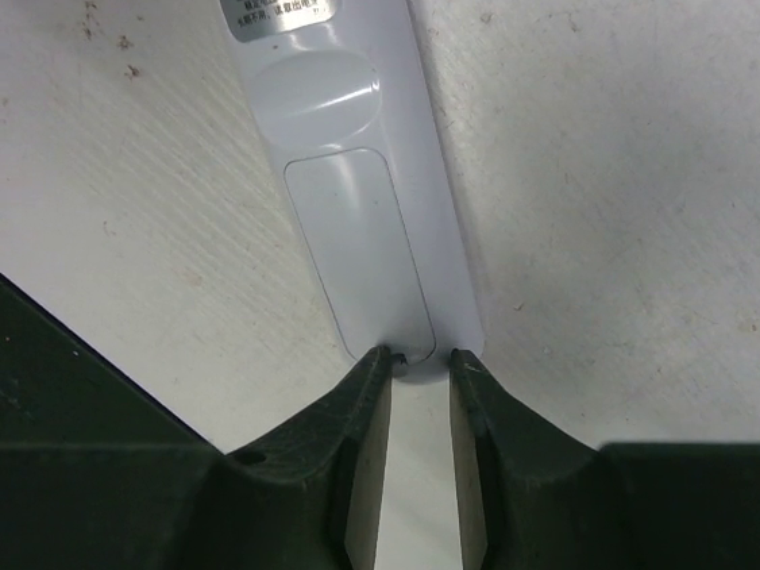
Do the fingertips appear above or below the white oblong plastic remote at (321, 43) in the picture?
In the picture, the fingertips are below the white oblong plastic remote at (321, 43).
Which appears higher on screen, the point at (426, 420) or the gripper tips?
In the image, the gripper tips appear higher than the point at (426, 420).
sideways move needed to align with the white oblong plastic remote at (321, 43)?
My estimate is 2.0 cm to the left.
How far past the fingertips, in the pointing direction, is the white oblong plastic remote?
About 3.1 cm, forward only.
